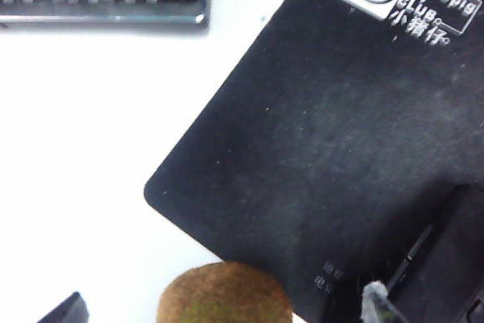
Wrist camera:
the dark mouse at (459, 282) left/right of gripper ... right
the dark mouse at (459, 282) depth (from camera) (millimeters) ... 145
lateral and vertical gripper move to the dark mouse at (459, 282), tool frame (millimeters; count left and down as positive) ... [-86, +38]
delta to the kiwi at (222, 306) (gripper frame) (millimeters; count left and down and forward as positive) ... [+4, +37, +23]
